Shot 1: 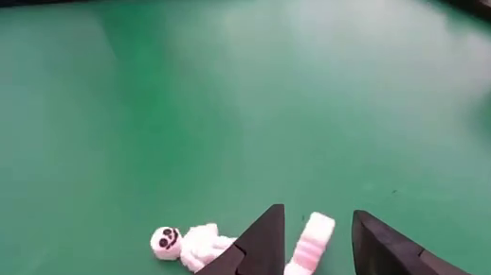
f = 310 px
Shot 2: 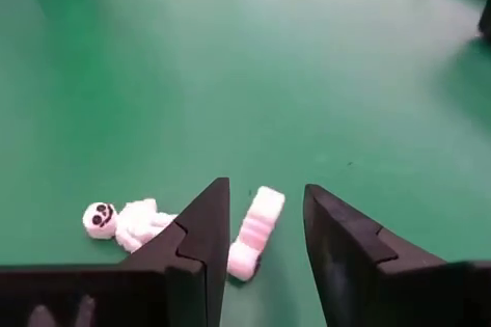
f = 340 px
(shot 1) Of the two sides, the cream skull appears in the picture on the left.
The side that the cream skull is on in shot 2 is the left.
